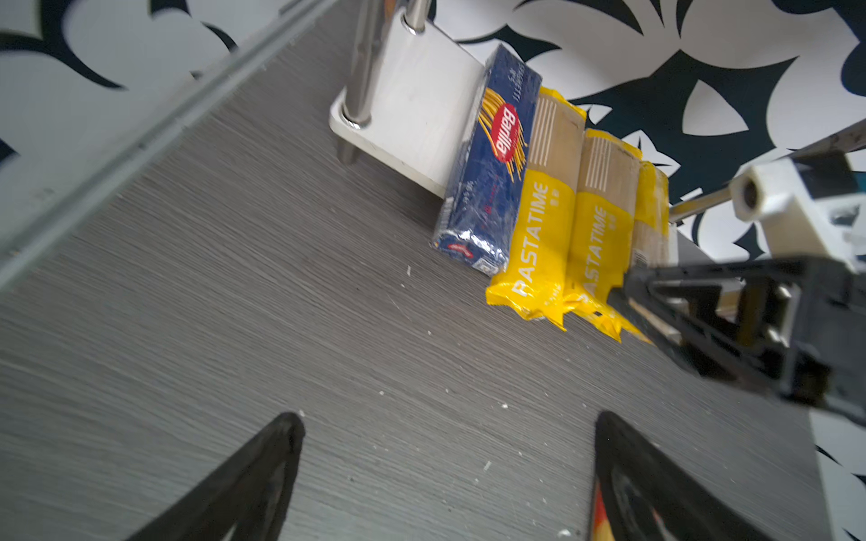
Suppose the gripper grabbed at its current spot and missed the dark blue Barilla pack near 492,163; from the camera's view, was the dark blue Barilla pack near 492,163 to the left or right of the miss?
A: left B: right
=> B
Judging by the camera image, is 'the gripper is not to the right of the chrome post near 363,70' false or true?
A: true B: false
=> B
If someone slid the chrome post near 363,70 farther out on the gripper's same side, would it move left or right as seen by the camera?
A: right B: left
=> B
